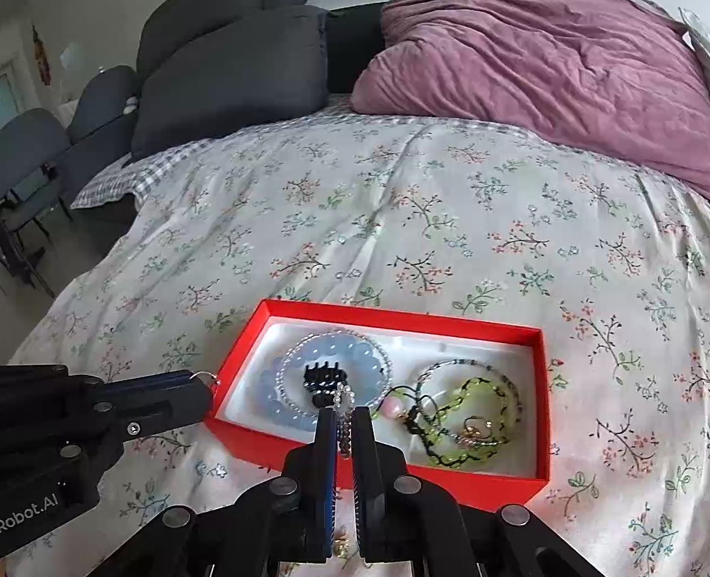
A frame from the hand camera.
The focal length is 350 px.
Input: Give me the range from the camera to the point at (282,169). No need to be exact. Don't use digits.
Output: Eighteen inches.
Input: Straight-line distance, the point at (408,443) to the point at (439,415)? No need to be exact. Don't use digits.
Output: One inch.
Input: Depth of the point at (439,415) from the viewer? No need to be exact. Don't use digits.
Output: Seven inches.
Input: Find the distance between the point at (554,465) and the point at (119,394). No need to be exact. Don't use digits.
Output: Nine inches.
Input: Depth estimate for the point at (119,394), please. No need to be exact. Don't use digits.
Output: Four inches.
